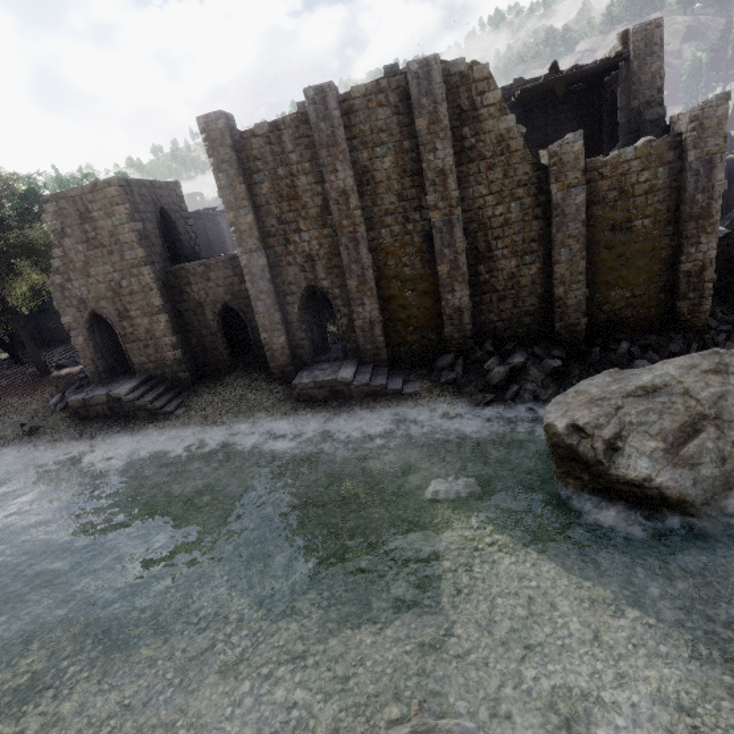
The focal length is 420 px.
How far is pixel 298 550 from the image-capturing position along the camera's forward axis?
12.8 metres

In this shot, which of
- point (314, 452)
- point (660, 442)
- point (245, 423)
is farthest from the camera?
point (245, 423)

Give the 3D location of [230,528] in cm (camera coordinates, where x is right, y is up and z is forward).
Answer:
(-458, -541, 1407)

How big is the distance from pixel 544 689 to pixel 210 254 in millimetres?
34945

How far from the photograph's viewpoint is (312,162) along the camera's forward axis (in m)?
18.8

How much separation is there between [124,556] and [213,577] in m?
3.68

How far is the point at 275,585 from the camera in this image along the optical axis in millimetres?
11671

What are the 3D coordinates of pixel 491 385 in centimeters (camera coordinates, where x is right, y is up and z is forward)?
(543, -81, 1866)

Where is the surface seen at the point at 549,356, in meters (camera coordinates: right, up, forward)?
(8.27, 0.48, 19.40)

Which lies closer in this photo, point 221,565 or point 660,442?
point 660,442

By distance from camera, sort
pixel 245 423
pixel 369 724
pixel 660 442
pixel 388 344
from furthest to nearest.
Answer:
pixel 388 344 > pixel 245 423 > pixel 660 442 > pixel 369 724

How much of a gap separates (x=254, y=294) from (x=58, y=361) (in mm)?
17603

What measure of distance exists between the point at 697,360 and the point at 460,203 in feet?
34.5

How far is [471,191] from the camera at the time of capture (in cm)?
1849

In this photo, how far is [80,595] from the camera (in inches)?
484

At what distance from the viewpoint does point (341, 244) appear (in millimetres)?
19553

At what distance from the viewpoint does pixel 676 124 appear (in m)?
17.2

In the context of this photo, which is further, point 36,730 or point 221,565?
point 221,565

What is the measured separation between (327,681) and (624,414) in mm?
10360

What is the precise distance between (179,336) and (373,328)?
10.6 meters

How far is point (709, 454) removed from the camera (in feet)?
38.2

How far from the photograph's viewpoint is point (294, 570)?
1207 cm
